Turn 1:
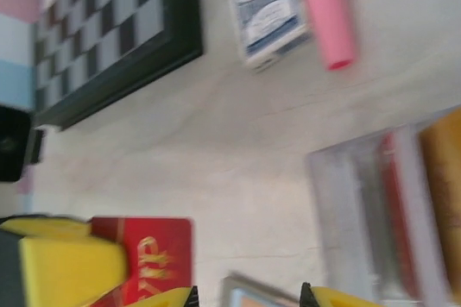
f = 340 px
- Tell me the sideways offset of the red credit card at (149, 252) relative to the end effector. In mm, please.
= left: 41
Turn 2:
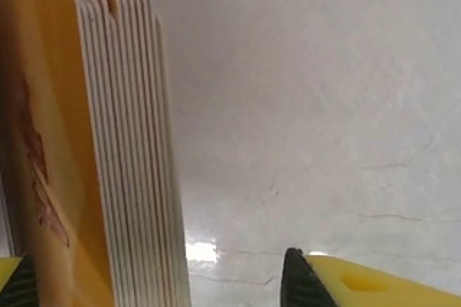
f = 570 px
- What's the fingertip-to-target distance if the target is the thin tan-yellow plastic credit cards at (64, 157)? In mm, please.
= 26
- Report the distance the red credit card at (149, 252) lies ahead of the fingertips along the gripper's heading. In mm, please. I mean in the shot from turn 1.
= 43
